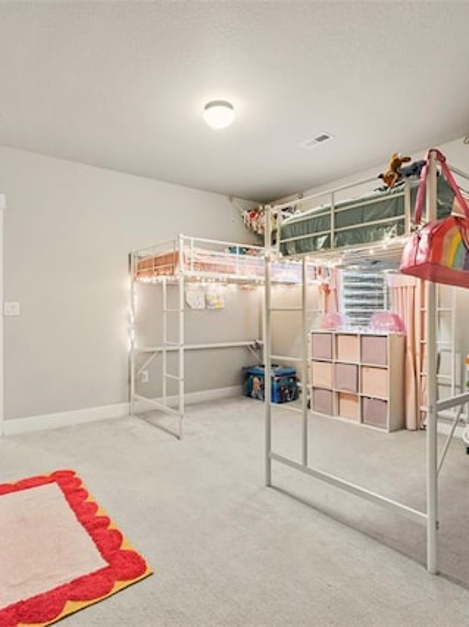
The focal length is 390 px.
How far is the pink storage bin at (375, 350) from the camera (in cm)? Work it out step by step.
Edges: (374, 335), (374, 365)
Physical span ≈ 29.0 cm
Span in pixels = 365 − 335 = 30 px
Distance from the camera = focal length × physical span ÷ span in pixels = 390 × 29.0 ÷ 30 = 377.0 cm
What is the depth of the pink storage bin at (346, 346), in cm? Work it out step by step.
Edges: (348, 334), (348, 362)
Physical span ≈ 29.7 cm
Span in pixels = 362 − 334 = 28 px
Distance from the camera = focal length × physical span ÷ span in pixels = 390 × 29.7 ÷ 28 = 413.7 cm
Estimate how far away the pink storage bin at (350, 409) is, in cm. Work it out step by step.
Edges: (349, 393), (349, 421)
Physical span ≈ 29.0 cm
Span in pixels = 421 − 393 = 28 px
Distance from the camera = focal length × physical span ÷ span in pixels = 390 × 29.0 ÷ 28 = 403.9 cm
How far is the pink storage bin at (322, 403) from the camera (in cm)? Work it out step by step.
Edges: (322, 388), (322, 414)
Physical span ≈ 28.2 cm
Span in pixels = 414 − 388 = 26 px
Distance from the camera = focal length × physical span ÷ span in pixels = 390 × 28.2 ÷ 26 = 423.0 cm
